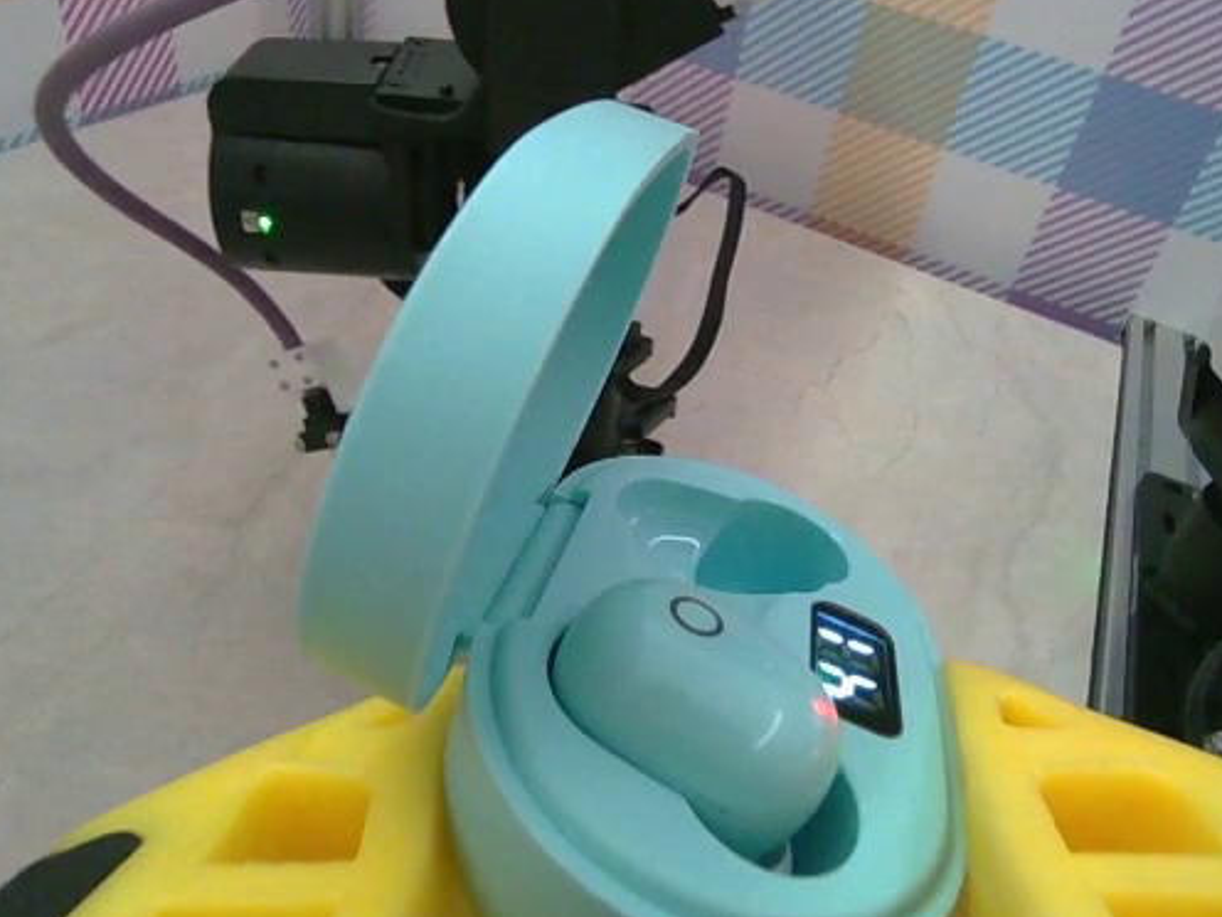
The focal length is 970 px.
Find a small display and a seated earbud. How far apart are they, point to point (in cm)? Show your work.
Small display: at (853, 654), depth ~ 8.2 cm
Seated earbud: at (666, 679), depth ~ 6.3 cm
Difference in the image plane ~ 1.6 cm
Depth difference = 8.2 - 6.3 = 1.9 cm
Straight-line distance = sqrt(difference in the image plane**2 + depth difference**2) = sqrt(1.6**2 + 1.9**2) = 2.5 cm
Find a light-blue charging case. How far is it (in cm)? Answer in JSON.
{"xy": [454, 555], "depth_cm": 5.8}
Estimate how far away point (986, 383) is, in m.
0.620
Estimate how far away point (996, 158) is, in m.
0.728
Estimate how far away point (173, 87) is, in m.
0.756
